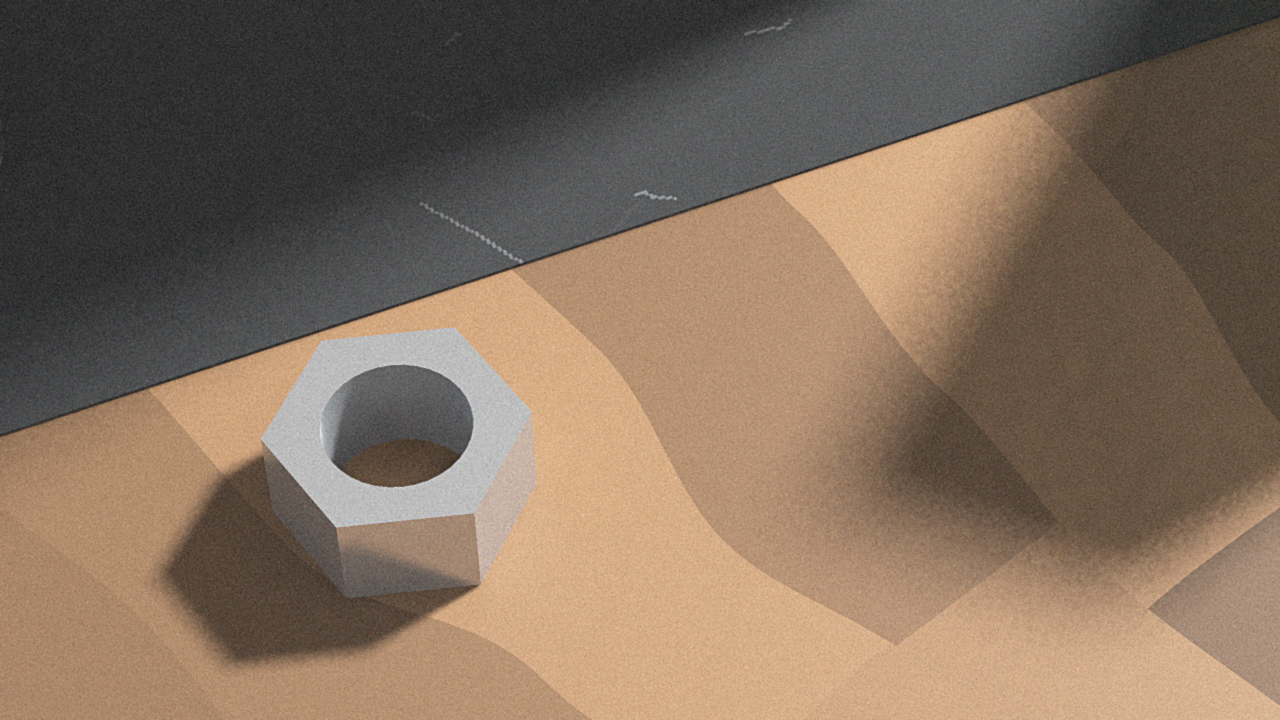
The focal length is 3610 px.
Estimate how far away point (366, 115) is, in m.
0.548
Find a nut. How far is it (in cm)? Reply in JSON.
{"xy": [390, 405], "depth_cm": 50.4}
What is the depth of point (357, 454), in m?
0.509
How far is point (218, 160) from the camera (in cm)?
54.3
